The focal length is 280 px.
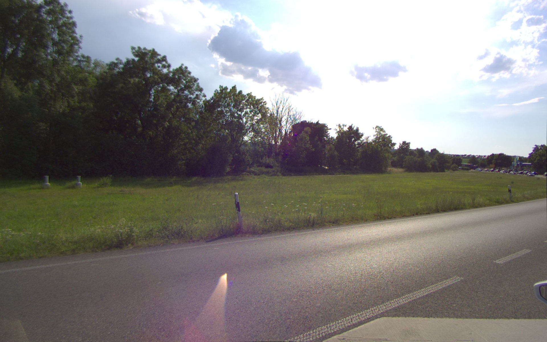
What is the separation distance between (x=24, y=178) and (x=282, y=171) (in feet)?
112

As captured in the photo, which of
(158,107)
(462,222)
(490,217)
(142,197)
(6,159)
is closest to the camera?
(462,222)

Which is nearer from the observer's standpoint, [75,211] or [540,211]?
[75,211]

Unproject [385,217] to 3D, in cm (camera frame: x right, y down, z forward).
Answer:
(388, 150, 988)

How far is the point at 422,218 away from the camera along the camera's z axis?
9.55m

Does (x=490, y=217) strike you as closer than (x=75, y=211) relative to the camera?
Yes

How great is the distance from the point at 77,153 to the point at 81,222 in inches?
1225

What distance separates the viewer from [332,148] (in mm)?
77214

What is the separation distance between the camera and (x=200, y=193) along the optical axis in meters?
19.5

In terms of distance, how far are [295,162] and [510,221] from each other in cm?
4830

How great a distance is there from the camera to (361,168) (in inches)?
2870

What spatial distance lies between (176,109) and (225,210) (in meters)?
38.1

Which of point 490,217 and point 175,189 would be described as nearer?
point 490,217

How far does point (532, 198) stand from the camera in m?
18.8

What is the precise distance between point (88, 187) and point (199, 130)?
26.8m

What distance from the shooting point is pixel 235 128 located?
39.8 m

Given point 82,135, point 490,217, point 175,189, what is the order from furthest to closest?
point 82,135, point 175,189, point 490,217

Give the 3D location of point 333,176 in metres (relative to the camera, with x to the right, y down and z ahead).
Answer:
(9.50, 0.54, 45.78)

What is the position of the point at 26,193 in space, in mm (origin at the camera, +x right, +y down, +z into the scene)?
(-14533, 1147, 16330)

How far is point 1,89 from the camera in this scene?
25.9 meters

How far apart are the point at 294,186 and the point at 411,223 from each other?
1842cm

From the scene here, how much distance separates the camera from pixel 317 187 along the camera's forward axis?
90.5ft

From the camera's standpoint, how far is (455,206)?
44.9 feet
